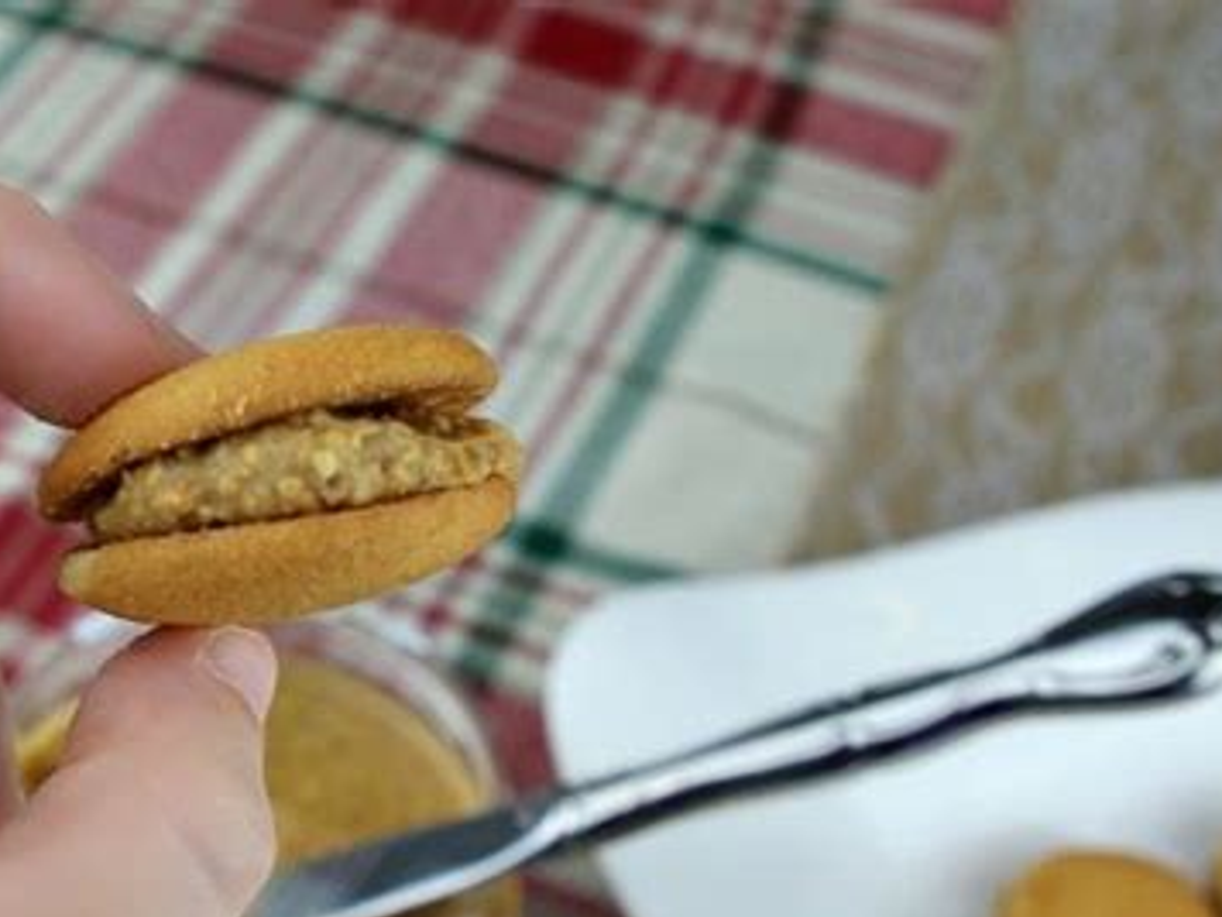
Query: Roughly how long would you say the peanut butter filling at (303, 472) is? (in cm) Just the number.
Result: 3.7
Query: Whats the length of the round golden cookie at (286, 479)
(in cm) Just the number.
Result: 4.0
